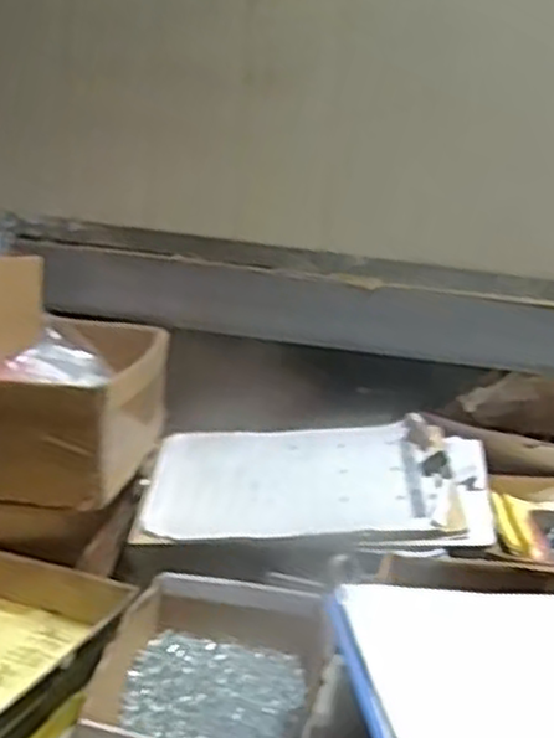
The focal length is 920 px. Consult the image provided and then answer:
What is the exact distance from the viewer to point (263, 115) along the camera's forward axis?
100.9 centimetres

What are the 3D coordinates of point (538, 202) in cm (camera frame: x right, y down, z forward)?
(27.9, -17.8, 98.1)

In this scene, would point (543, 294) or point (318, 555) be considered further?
point (543, 294)

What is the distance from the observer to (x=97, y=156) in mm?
1051

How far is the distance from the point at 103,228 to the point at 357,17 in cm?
35.0

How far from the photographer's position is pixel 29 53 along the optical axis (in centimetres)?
103.1

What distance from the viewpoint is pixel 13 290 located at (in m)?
0.92

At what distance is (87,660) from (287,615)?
205 mm

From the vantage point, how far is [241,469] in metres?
0.98

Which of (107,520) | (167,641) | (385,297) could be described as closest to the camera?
(167,641)

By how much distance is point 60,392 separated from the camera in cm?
83.2

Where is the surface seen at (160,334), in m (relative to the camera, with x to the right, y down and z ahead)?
(-0.127, -0.038, 1.022)

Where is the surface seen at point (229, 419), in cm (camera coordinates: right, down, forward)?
(-5.8, 6.2, 112.0)

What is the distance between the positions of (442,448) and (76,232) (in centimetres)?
46.2

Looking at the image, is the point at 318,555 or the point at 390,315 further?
the point at 390,315

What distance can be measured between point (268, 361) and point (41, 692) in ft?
1.70

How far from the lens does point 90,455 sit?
2.760 feet

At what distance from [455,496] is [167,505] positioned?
287 millimetres

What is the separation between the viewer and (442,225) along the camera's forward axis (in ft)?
3.29

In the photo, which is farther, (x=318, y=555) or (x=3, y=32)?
(x=3, y=32)

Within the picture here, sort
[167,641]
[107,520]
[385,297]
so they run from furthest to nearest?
[385,297], [107,520], [167,641]

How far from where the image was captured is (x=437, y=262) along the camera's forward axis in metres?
1.00

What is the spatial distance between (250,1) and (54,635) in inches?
26.16
